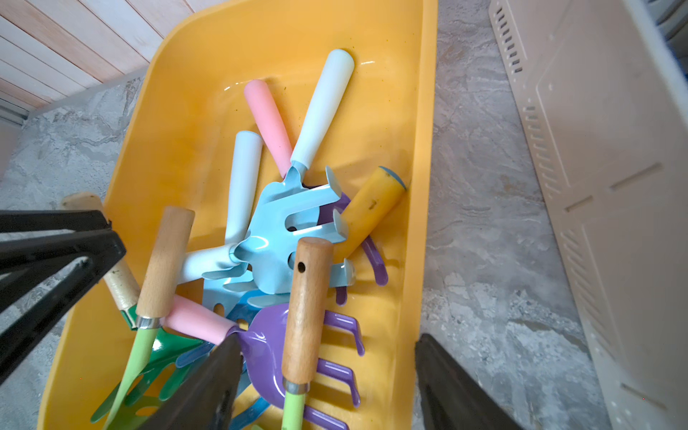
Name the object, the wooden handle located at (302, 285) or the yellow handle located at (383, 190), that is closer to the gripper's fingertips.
The wooden handle

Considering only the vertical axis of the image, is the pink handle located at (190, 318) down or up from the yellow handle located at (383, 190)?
Down

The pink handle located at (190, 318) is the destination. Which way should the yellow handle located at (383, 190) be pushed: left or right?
Left

